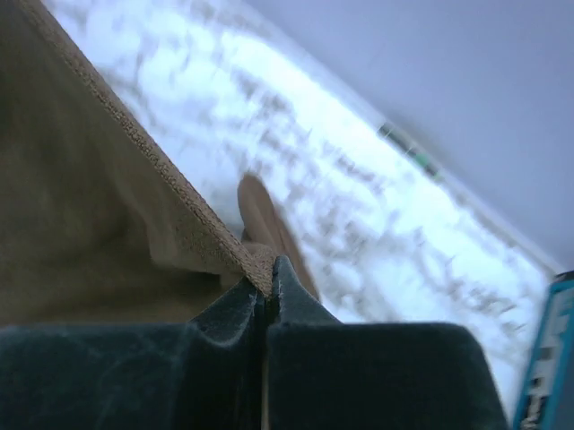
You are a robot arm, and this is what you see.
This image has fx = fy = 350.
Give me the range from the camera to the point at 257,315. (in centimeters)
~8.6 centimeters
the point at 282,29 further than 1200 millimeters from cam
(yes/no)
no
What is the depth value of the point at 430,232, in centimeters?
~43.3 centimeters
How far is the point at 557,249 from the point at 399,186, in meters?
~0.225 meters
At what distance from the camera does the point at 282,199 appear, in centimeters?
~40.2 centimeters
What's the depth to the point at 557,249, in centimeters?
~45.3 centimeters
